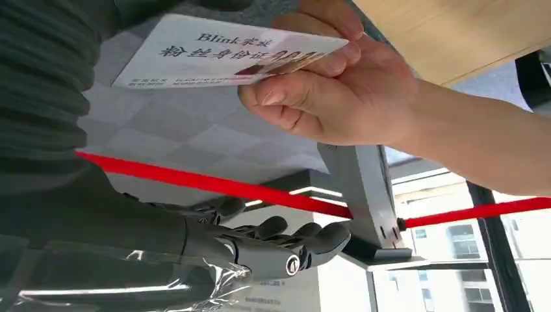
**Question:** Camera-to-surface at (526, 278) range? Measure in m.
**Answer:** 2.57 meters

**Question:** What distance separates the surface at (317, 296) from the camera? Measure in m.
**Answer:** 2.88 meters

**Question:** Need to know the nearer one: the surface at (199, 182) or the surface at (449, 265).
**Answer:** The surface at (199, 182)

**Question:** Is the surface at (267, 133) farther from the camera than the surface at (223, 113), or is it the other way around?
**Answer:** The surface at (267, 133)

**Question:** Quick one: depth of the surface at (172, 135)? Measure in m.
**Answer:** 2.42 meters

